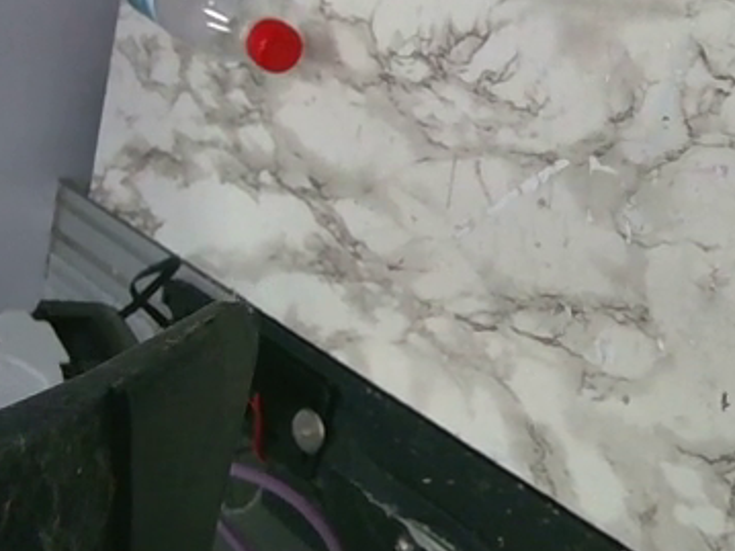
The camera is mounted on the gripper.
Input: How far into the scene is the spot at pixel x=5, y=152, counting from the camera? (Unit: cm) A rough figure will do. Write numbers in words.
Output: Eighty centimetres.
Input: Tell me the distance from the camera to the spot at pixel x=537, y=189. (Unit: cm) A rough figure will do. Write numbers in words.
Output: Forty-six centimetres.
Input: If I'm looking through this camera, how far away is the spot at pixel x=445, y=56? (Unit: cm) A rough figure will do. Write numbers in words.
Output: Fifty centimetres.
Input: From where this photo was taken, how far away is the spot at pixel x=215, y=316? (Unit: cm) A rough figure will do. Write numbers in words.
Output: Fourteen centimetres.
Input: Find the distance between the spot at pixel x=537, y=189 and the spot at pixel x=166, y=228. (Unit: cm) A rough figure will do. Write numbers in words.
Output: Thirty-six centimetres.
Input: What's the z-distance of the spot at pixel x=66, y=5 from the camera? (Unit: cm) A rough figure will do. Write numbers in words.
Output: Seventy-eight centimetres.
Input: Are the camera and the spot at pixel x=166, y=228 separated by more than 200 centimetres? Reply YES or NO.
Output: NO.
